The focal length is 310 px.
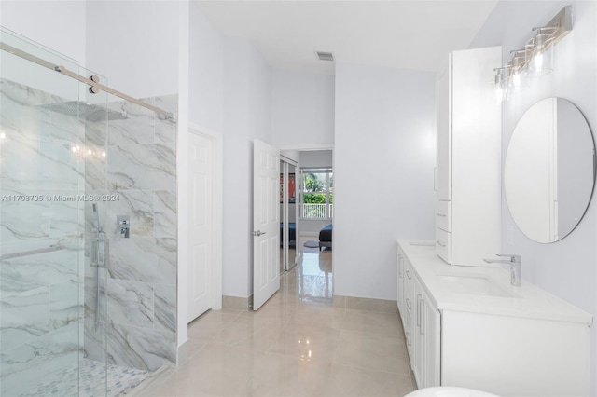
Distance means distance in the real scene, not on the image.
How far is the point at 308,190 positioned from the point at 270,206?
531 centimetres

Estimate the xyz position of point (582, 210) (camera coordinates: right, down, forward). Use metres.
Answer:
(1.24, 0.05, 1.33)

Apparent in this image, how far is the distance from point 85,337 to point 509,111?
3.46 metres

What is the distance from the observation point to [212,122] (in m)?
3.52

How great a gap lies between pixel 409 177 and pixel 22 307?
3.54 meters

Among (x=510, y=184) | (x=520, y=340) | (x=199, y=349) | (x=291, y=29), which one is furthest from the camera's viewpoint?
(x=291, y=29)

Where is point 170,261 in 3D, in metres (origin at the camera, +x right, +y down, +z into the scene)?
(-1.04, 0.51, 2.47)

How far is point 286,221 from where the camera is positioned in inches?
214

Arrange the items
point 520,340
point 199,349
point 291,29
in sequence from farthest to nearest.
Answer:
point 291,29 → point 199,349 → point 520,340

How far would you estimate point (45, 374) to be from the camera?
5.39 feet

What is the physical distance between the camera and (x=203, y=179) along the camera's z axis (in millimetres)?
3510

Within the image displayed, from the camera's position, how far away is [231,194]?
376 cm

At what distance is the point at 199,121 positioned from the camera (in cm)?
327

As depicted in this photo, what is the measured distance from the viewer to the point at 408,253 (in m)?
2.73

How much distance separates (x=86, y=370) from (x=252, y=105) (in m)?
3.10

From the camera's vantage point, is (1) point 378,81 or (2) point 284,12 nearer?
(2) point 284,12

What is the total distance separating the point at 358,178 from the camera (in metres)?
3.76

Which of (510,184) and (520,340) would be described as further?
(510,184)

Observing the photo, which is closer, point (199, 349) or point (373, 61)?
point (199, 349)

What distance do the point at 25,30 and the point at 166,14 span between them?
1.01 meters

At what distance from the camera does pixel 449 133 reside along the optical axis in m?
2.29

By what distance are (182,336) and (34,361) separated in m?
1.05

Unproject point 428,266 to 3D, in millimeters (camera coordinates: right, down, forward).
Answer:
(971, 505, 2281)
